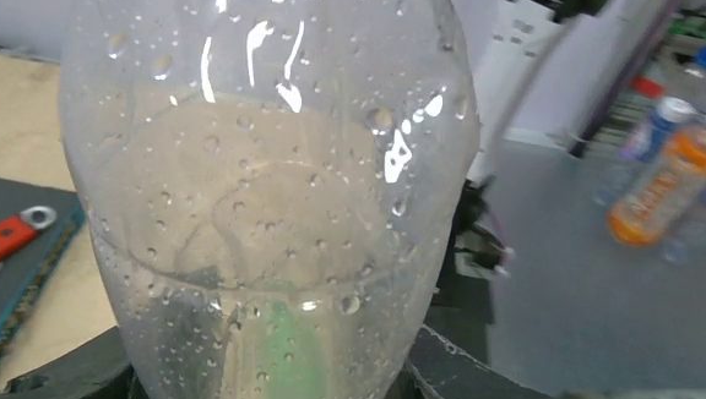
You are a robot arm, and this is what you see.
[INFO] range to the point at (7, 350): 51.2 centimetres.
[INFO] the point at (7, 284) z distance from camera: 51.9 centimetres.
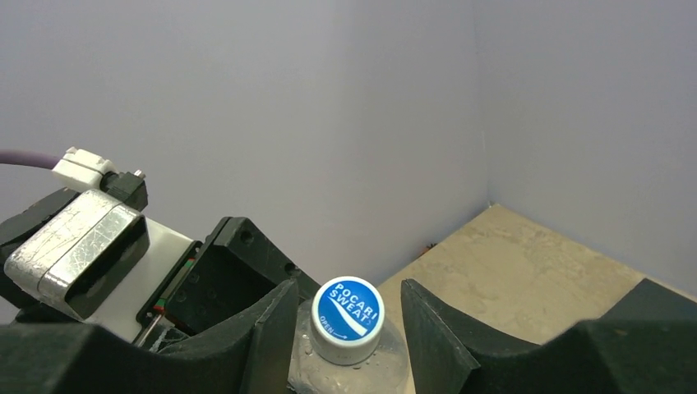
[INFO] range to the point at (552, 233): 79.6 centimetres.
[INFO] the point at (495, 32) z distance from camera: 69.5 centimetres.
